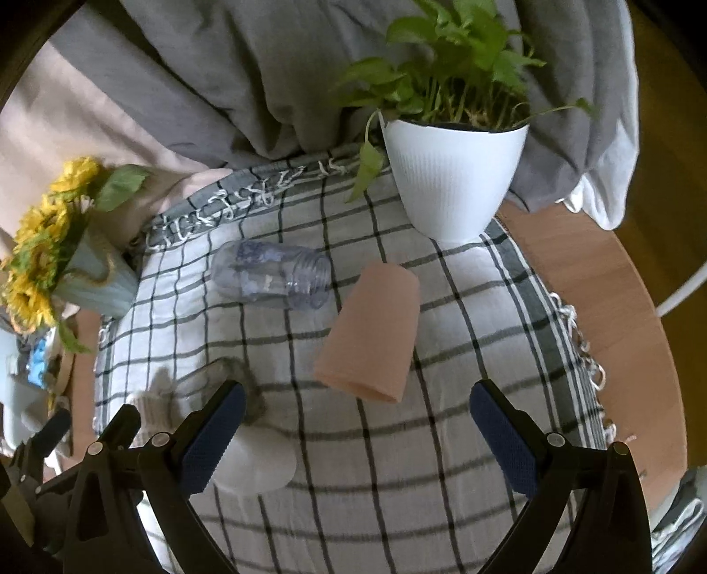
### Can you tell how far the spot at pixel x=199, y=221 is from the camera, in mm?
391 mm.

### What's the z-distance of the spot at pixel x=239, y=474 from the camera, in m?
Around 0.212 m.

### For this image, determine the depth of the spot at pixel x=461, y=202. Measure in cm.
About 22.9 cm.

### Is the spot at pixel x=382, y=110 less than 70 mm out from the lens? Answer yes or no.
No.

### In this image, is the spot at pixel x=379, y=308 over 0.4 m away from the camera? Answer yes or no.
No.

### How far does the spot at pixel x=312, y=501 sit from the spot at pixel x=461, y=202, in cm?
Just about 31.3 cm.

